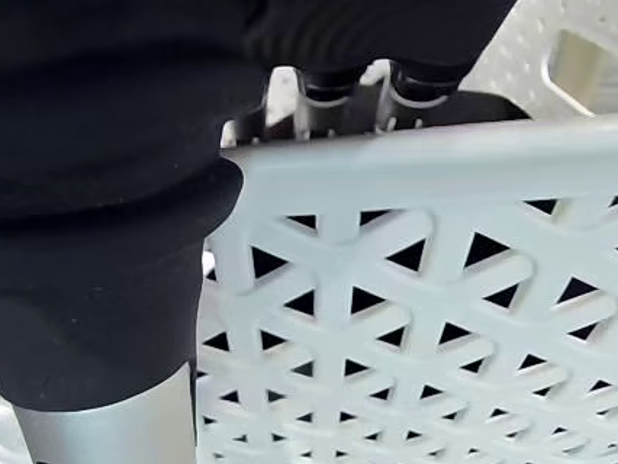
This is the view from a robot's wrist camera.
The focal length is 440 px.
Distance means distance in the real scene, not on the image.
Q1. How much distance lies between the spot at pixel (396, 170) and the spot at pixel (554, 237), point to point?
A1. That's roughly 0.037m.

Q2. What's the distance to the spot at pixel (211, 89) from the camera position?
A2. Close to 0.060m.

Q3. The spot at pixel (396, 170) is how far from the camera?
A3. The spot at pixel (396, 170) sits about 0.088m away.

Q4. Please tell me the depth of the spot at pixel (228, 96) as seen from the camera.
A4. Close to 0.063m.

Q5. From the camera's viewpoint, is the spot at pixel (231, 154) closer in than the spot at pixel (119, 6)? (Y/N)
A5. N

